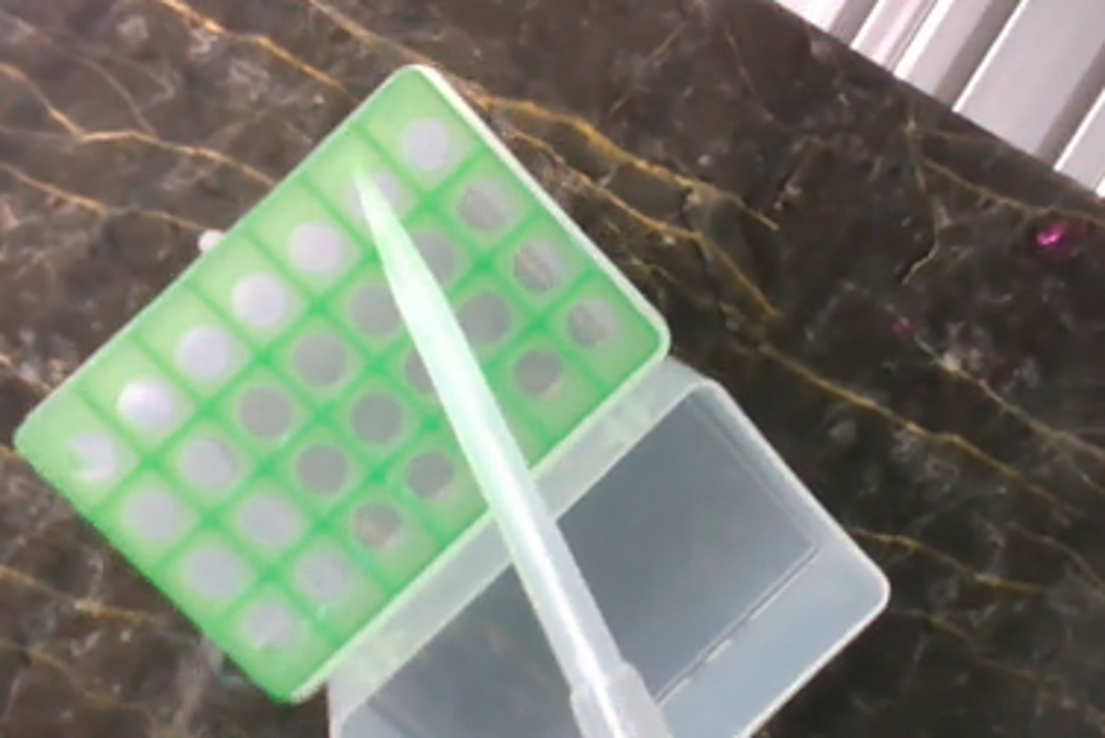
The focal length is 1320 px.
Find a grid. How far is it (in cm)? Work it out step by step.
Pixel: (245, 442)
Opposite edges: (146, 576), (543, 196)
Size in pixels = √((543 − 146)² + (576 − 196)²) = 550 px
Real size ≈ 12.4 cm
Depth = focal length × real size / size in pixels = 1320 × 12.4 / 550 = 29.8 cm
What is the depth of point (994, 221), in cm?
44.3
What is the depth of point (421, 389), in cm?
30.3
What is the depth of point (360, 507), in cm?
30.4
